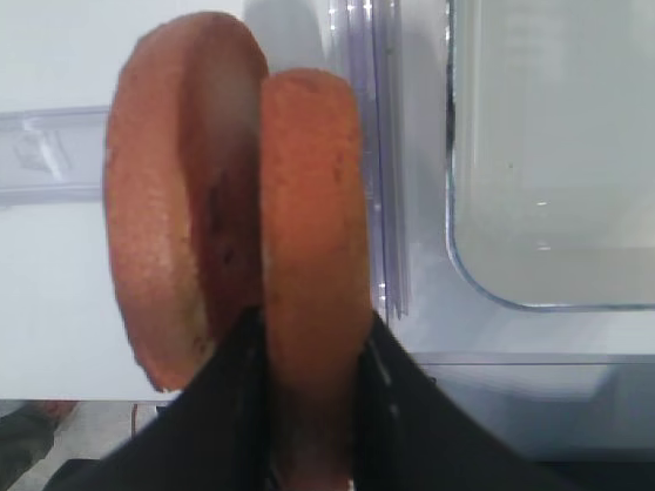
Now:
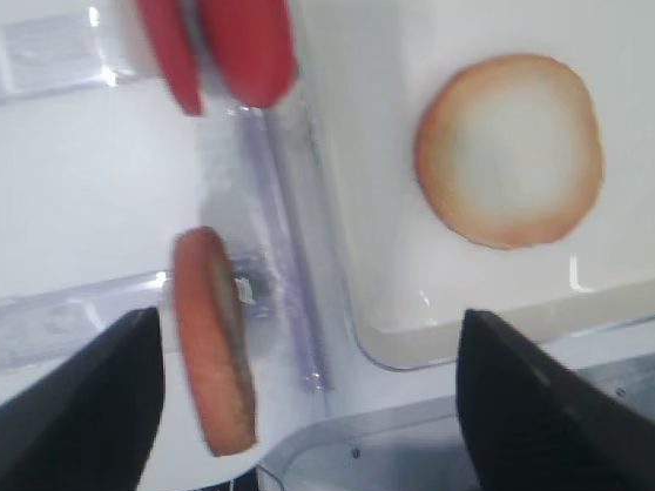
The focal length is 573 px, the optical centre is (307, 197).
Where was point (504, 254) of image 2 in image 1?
out of view
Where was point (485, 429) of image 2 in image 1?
on the gripper
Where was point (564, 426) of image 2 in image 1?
on the gripper
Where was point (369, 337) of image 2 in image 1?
[475, 251]
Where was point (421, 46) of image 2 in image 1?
out of view
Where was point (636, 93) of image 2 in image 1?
out of view
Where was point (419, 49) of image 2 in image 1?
out of view
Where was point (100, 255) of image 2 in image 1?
[89, 64]
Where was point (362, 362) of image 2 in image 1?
[457, 285]
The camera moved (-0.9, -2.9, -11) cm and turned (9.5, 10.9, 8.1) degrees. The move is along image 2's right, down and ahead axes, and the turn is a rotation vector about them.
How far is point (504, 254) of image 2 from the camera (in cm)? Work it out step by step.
Same point in image 1: out of view, so can't triangulate
Estimated depth ~ 31.9 cm
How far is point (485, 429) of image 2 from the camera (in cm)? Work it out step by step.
Same point in image 1: it moves with the camera, so can't triangulate
Estimated depth ~ 10.4 cm
